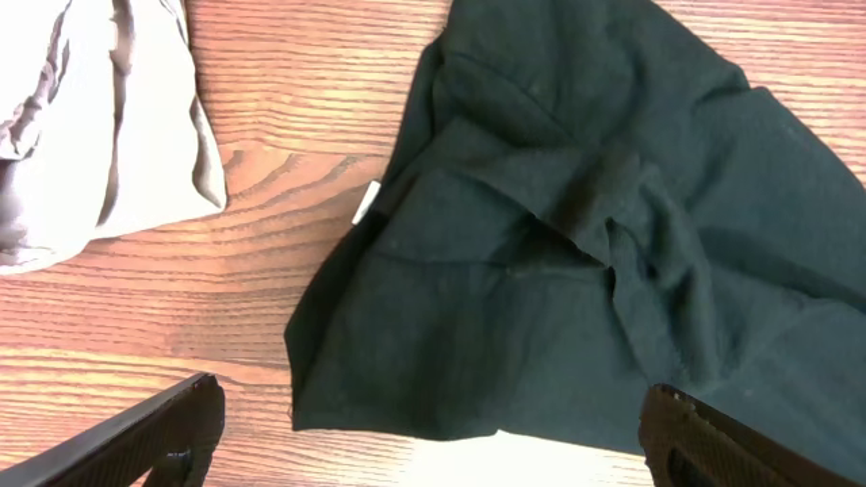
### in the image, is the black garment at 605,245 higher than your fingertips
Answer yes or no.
Yes.

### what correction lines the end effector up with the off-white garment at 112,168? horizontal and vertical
Slide 15.9 cm to the left and 1.1 cm up.

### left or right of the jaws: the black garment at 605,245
It's right for the black garment at 605,245.

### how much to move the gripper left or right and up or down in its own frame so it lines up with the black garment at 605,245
To line the gripper up with the black garment at 605,245 in its own frame, it should move 8.8 cm to the right and 2.7 cm down.

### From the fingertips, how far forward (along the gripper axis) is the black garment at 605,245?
That'd be 13.0 cm.

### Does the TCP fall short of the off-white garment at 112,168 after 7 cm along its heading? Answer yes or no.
Yes.

